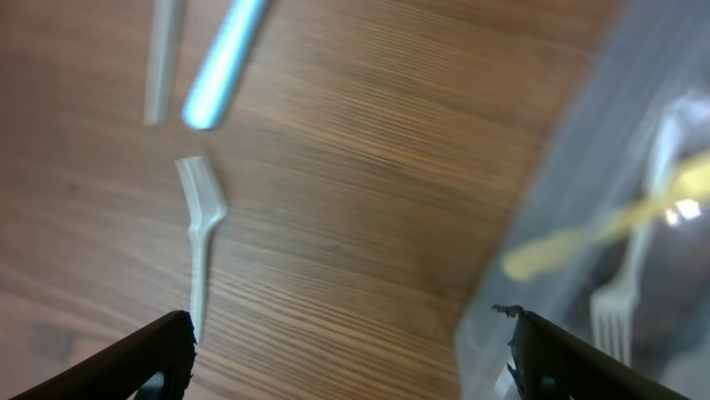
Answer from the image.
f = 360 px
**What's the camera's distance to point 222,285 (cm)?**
29.2 centimetres.

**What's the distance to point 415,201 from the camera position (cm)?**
25.8 centimetres.

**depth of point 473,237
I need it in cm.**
25.9 centimetres.

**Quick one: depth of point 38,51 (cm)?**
26.5 centimetres.

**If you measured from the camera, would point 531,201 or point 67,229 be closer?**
Point 531,201.

